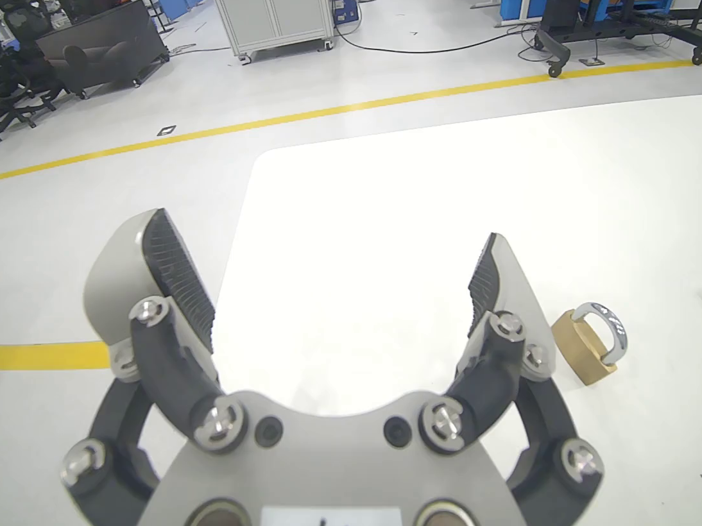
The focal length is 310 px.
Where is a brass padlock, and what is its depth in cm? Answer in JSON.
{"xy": [584, 350], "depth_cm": 20.0}
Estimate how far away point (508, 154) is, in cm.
38.5
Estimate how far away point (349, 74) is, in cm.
241.1
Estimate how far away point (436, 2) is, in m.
3.508
